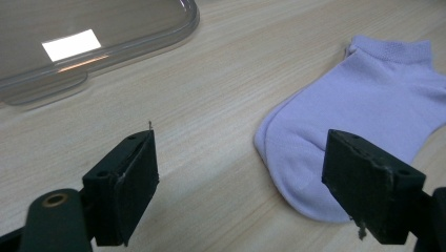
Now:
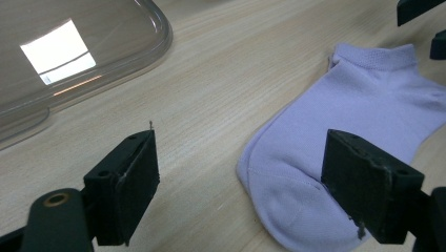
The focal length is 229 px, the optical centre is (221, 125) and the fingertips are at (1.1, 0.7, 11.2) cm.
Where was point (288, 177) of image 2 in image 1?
[302, 149]
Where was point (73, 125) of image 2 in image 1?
[107, 89]
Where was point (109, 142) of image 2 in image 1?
[139, 106]
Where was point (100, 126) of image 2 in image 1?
[131, 92]
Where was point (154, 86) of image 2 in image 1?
[180, 61]
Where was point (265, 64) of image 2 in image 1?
[285, 50]
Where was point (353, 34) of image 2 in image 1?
[371, 28]
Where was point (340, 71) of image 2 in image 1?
[356, 60]
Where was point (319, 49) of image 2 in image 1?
[337, 40]
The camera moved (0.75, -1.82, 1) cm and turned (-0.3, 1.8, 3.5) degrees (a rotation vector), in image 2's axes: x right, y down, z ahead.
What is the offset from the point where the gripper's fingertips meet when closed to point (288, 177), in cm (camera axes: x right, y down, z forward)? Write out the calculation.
In image 1: (302, 149)
Lens distortion: small
With the camera's turn undone = (302, 149) rotated by (0.3, -1.8, -3.5) degrees = (295, 143)
Parallax in y = 143 - 177 = -34 px
Pixels from centre = 143 - 125 = 18 px
Depth = (focal length * move down - pixels from centre * move ahead) / parallax = (229 * (-1.82) - 18 * 1) / (-34) = (-416.78 - 18) / (-34) = -434.78 / (-34) = 12.8 cm
Right of the camera = (x - centre x) * depth / focal length = (288 - 221) * 12.8 / 229 = 3.7 cm
Down from the camera = (y - centre y) * depth / focal length = (177 - 125) * 12.8 / 229 = 2.9 cm
Offset = (right, down, depth) - fingertips = (3.7, 2.9, 12.8) - (1.1, 0.7, 11.2) = (2.6, 2.2, 1.6) cm
Would the fingertips close on that exact spot? no
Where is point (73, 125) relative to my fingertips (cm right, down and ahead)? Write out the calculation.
In image 1: (107, 89)
Lens distortion: small
With the camera's turn undone = (107, 89) rotated by (0.3, -1.8, -3.5) degrees = (96, 95)
Parallax in y = 95 - 125 = -30 px
Pixels from centre = 95 - 125 = -30 px
Depth = (focal length * move down - pixels from centre * move ahead) / parallax = (229 * (-1.82) - (-30) * 1) / (-30) = (-416.78 - (-30)) / (-30) = -386.78 / (-30) = 12.9 cm
Right of the camera: about -8.5 cm
Down from the camera: about 0.0 cm
Offset = (right, down, depth) - fingertips = (-8.5, 0.0, 12.9) - (1.1, 0.7, 11.2) = (-9.6, -0.7, 1.7) cm
Would the fingertips close on that exact spot? no
